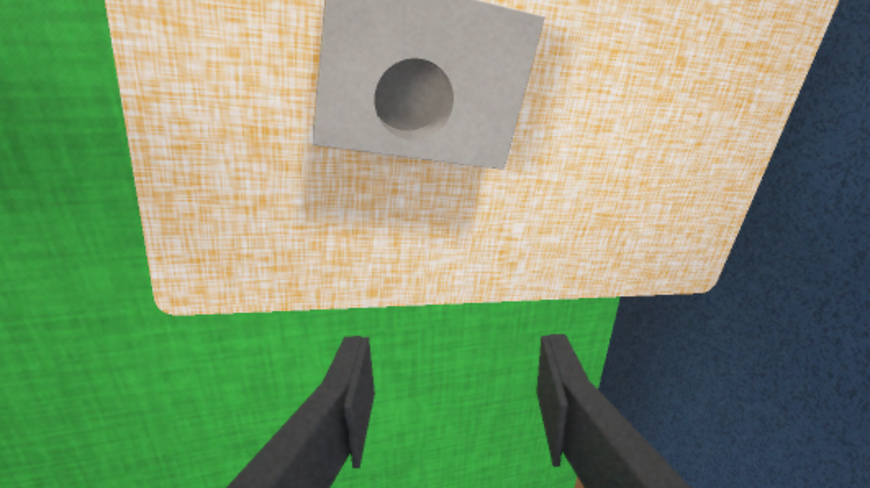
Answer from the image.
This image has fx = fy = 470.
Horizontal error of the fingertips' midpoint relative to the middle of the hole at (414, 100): 5.8 cm
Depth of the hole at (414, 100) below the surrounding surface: 1.8 cm
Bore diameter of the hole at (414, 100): 3.8 cm
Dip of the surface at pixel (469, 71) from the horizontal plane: 0°
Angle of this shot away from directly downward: 31°
